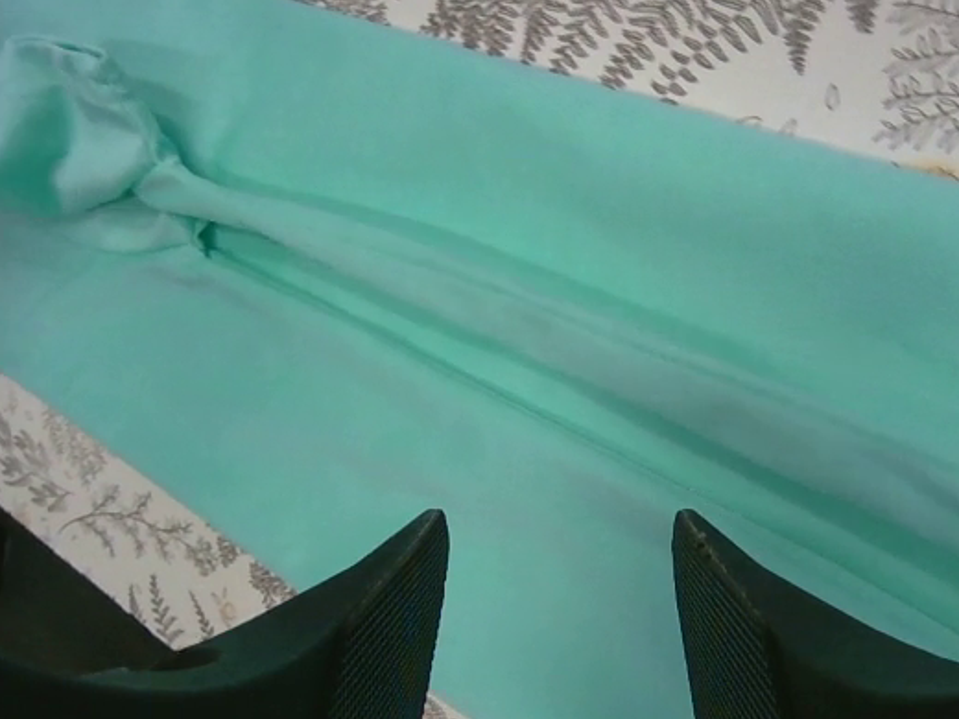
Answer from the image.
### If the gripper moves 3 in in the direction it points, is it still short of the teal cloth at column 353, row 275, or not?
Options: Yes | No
Yes

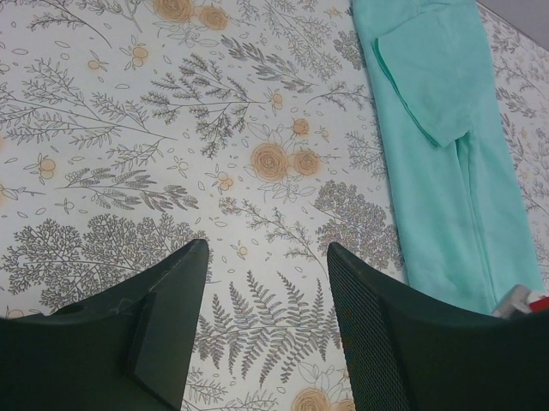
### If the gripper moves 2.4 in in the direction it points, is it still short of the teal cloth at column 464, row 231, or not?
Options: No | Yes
Yes

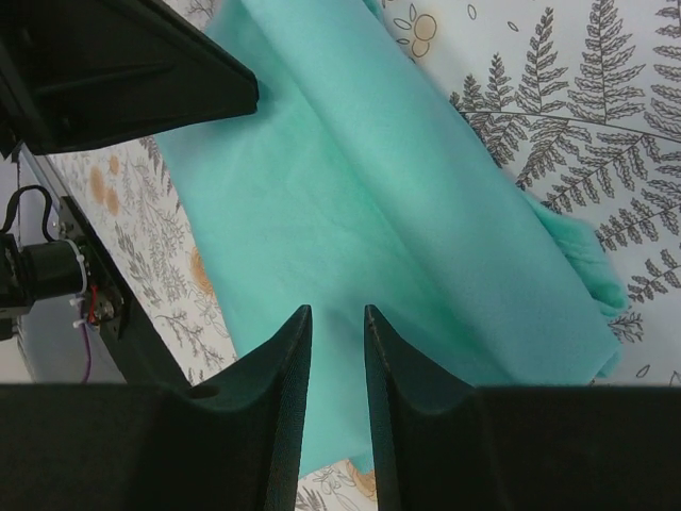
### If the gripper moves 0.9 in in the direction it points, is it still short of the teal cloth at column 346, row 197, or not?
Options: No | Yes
Yes

